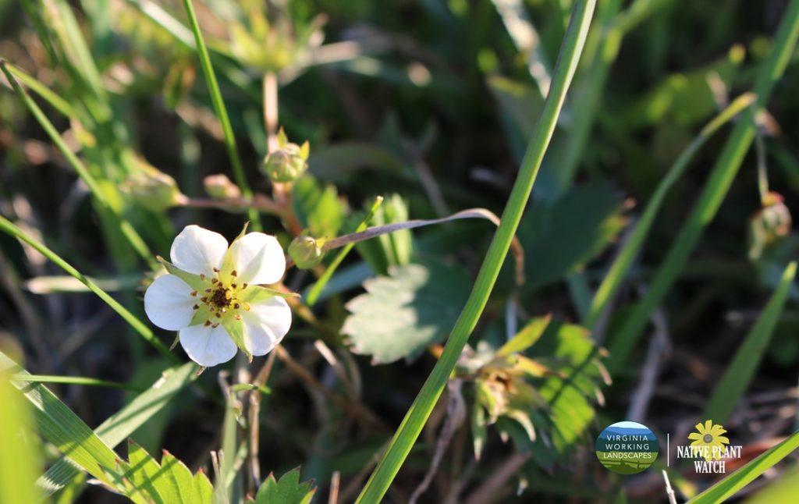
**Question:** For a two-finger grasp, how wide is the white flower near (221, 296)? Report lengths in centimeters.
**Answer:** Approx. 1.8 cm

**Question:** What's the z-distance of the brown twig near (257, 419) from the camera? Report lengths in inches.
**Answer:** Approx. 6.0 in

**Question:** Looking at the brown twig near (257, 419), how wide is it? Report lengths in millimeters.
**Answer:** Approx. 2 mm

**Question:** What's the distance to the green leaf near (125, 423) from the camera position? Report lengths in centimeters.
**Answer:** Approx. 14.9 cm

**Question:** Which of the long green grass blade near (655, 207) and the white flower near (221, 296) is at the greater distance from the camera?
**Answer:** The long green grass blade

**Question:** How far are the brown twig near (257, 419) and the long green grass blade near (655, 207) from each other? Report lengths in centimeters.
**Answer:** Approx. 7.0 cm

